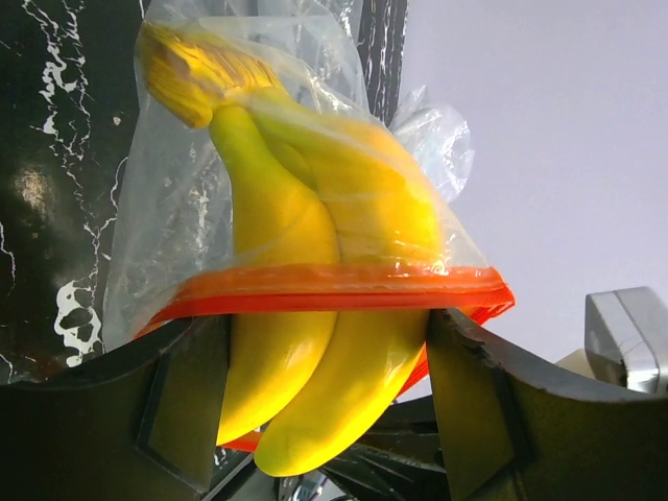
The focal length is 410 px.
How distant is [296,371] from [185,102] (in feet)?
0.31

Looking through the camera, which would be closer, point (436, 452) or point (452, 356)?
point (452, 356)

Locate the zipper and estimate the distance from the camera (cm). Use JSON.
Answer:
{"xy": [334, 284], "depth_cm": 11.3}

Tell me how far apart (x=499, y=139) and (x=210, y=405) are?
705 millimetres

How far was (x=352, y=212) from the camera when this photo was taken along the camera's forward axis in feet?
0.42

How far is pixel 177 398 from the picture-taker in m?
0.09

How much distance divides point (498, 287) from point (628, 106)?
0.68m

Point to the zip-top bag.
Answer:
(177, 209)

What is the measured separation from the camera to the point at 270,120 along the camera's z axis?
0.439ft

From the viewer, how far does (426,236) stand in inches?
4.99

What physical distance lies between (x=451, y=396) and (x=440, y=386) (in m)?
0.01

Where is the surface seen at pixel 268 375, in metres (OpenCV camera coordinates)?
(-0.021, 0.038, 0.129)

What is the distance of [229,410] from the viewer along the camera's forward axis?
5.11 inches

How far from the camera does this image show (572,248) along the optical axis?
2.203 feet

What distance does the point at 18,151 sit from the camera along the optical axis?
7.11 inches

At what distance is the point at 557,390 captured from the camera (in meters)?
0.07

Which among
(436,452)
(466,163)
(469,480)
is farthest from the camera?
(466,163)

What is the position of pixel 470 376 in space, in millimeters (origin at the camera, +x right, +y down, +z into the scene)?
(33, 30, 98)

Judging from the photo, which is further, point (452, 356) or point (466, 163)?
point (466, 163)
